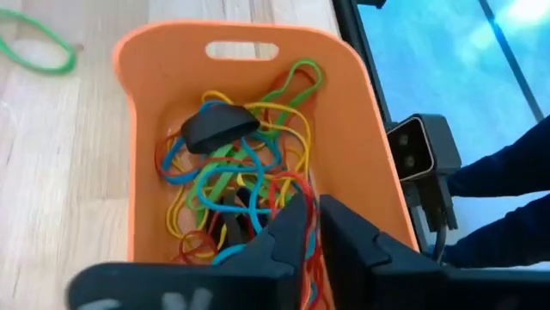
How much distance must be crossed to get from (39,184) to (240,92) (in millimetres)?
149

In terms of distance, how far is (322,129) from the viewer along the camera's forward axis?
21.4cm

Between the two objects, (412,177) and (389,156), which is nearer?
(389,156)

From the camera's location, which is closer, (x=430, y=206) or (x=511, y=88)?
(x=430, y=206)

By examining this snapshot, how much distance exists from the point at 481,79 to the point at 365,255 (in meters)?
1.88

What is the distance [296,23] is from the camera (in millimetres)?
286

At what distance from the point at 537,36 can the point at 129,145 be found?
8.147 ft

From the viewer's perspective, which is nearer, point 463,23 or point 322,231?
point 322,231

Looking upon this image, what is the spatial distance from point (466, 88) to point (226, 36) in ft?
5.53

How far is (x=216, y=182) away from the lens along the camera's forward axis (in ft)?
0.60

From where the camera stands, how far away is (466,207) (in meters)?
1.21

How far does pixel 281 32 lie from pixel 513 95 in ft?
6.24

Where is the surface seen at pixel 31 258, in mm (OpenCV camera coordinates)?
(-150, 62, 168)

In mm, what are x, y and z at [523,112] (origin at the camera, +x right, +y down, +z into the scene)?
(1337, -246, 1495)

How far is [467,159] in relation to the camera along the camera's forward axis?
129.0 centimetres

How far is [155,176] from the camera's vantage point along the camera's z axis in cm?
18.5

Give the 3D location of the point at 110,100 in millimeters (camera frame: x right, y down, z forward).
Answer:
(-129, -44, 213)

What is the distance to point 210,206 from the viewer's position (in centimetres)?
15.3

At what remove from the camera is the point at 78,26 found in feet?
0.75

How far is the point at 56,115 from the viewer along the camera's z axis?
0.658 feet

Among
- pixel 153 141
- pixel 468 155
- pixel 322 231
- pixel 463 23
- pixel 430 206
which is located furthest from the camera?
pixel 463 23

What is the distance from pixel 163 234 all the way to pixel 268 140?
0.10m

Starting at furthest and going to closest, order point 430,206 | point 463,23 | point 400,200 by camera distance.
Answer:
point 463,23 → point 430,206 → point 400,200
